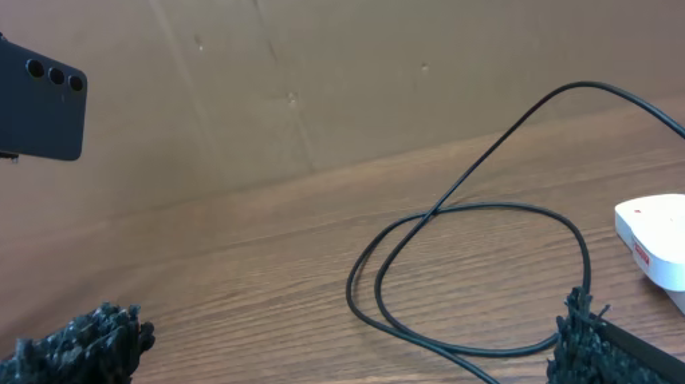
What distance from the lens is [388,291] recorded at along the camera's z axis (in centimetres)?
39.0

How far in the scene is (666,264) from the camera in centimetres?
26.5

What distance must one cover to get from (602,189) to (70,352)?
1.508 ft

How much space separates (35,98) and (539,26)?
0.539 m

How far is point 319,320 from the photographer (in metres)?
0.385

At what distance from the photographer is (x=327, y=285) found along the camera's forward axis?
42.4 cm

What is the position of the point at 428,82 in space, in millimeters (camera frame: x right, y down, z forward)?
(118, -150, 585)

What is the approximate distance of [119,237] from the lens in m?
0.677

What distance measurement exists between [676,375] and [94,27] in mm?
724

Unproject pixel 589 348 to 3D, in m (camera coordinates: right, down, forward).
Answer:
(0.048, 0.030, 0.084)

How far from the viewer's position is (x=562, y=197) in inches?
16.88

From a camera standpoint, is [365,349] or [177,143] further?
[177,143]

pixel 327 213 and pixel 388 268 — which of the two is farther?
pixel 327 213

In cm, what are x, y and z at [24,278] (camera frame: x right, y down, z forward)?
(-46.5, 12.7, 64.9)

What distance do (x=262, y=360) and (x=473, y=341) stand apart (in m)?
0.170

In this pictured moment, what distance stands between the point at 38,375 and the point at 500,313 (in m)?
0.318

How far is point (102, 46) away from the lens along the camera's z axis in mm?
620

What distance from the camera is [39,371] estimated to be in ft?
0.220

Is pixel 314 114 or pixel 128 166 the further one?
pixel 128 166

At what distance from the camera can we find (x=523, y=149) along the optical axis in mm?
537

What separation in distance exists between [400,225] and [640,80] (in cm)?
37.9

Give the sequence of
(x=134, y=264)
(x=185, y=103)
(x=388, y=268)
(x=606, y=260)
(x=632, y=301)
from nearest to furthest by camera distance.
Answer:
(x=632, y=301) → (x=606, y=260) → (x=388, y=268) → (x=134, y=264) → (x=185, y=103)

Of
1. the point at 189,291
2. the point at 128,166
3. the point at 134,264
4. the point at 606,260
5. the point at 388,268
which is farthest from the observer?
the point at 128,166
